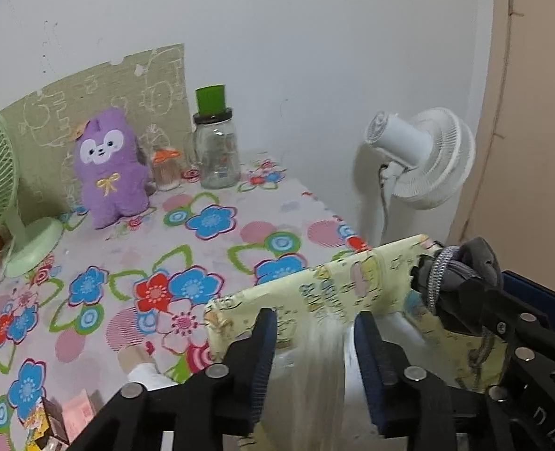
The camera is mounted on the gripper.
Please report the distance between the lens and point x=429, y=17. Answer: 0.617 meters
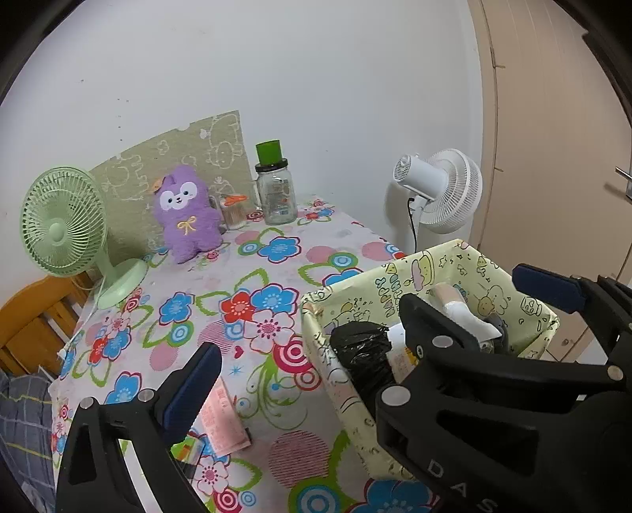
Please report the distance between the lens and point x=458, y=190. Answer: 0.582 meters
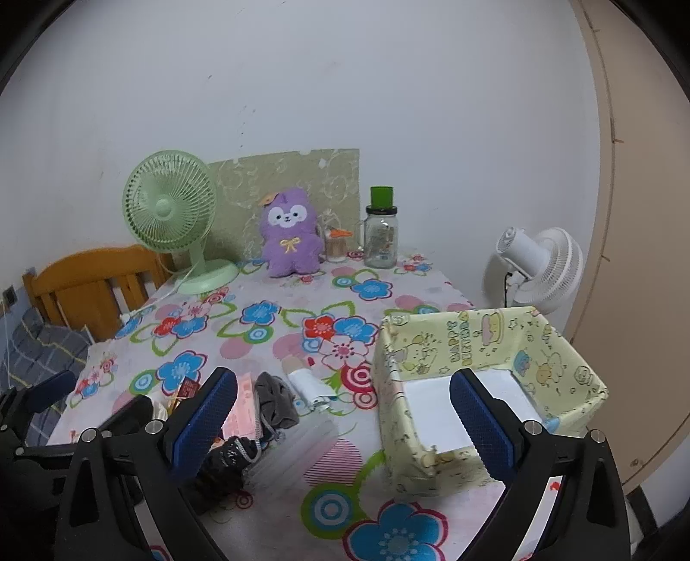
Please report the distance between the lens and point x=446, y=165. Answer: 0.644 meters
